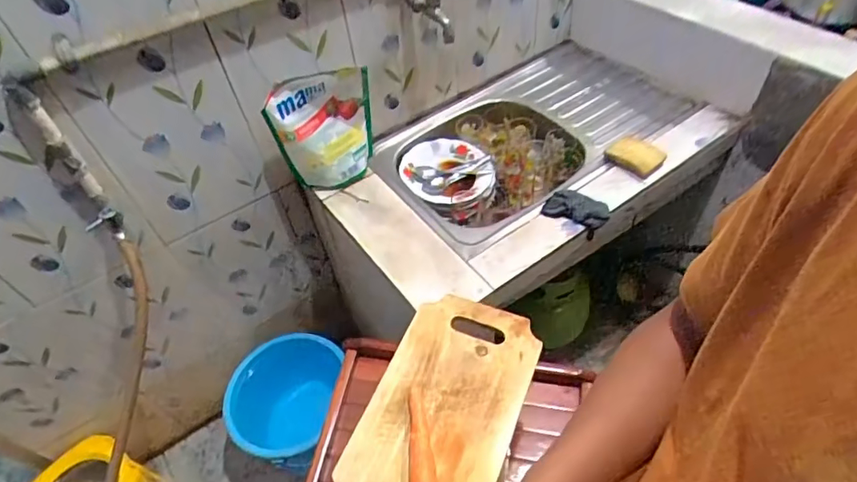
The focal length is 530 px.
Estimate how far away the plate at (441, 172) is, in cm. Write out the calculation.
Edges: (398, 172), (495, 172)
True size ~ 21.9 cm
Apparent size = 495 - 398 = 97 px
Depth = focal length * true size / apparent size = 530 * 21.9 / 97 = 119.7 cm
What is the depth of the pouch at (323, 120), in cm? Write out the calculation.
Edges: (322, 71), (322, 189)
True size ~ 23.4 cm
Apparent size = 189 - 71 = 118 px
Depth = focal length * true size / apparent size = 530 * 23.4 / 118 = 105.1 cm
